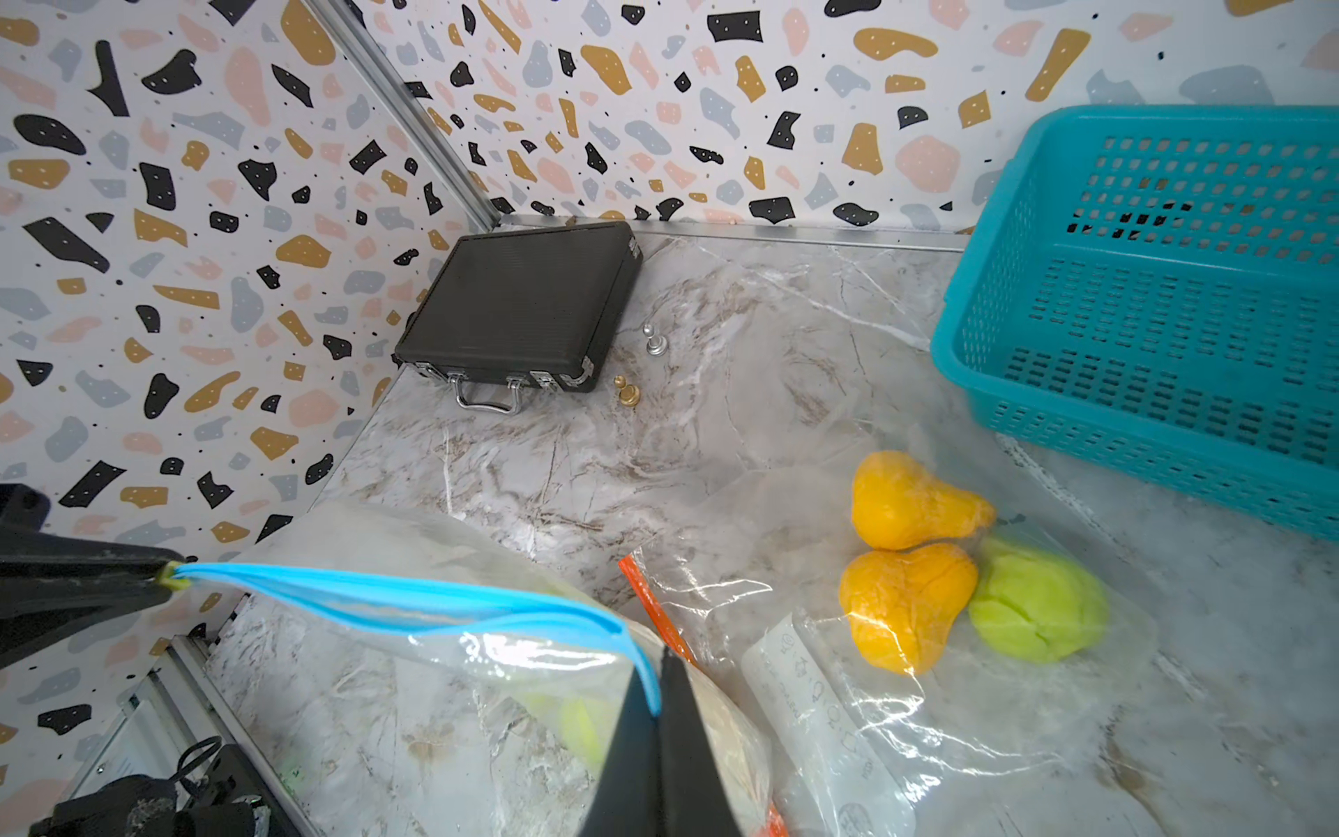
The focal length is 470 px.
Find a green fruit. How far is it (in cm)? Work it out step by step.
Location: (1035, 608)
Endpoints: (1023, 660), (1053, 554)
Apparent size = √((1053 - 1023)² + (660 - 554)²) = 110 px
True size ≈ 6.2 cm
Depth = focal length · true size / apparent size = 470 · 6.2 / 110 = 26.5 cm
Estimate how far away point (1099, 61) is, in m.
0.350
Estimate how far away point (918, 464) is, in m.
0.334
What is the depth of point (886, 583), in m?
0.301
